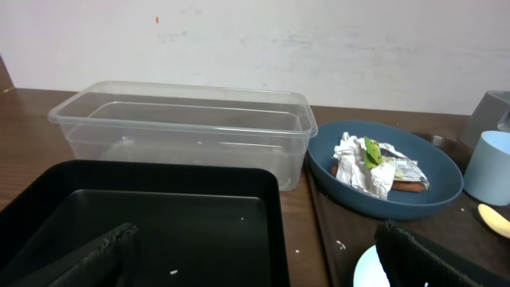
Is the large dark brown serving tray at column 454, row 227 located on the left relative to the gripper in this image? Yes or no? No.
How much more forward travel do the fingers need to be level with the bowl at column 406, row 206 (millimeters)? Roughly 152 mm.
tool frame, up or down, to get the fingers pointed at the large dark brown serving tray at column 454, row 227 You'd move down.
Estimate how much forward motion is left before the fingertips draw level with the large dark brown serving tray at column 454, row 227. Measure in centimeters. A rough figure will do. Something like 17 cm.
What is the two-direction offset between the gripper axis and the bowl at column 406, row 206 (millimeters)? Move the gripper 164 mm to the right and 113 mm down.
